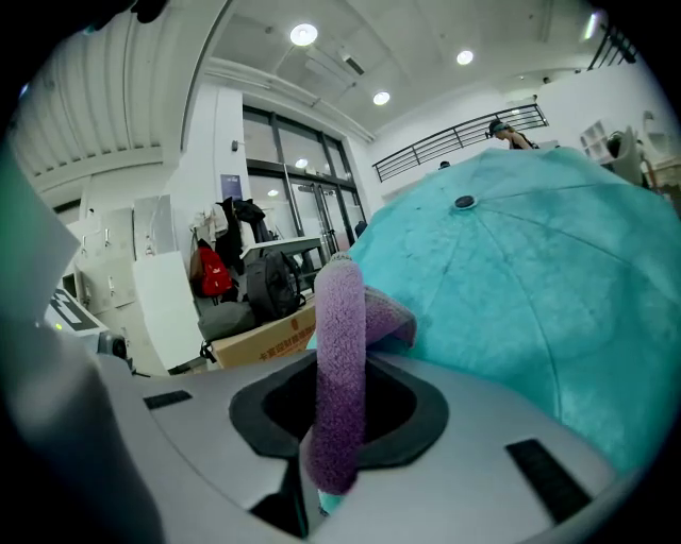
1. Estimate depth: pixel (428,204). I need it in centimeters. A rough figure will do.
About 20 cm from the camera.
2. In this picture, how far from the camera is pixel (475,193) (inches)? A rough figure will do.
About 5 in.
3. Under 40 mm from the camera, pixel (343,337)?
No.
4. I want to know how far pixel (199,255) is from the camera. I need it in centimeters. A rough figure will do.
Roughly 130 cm.
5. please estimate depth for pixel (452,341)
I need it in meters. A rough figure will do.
Somewhere near 0.09 m.
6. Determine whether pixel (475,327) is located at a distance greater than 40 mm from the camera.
Yes.
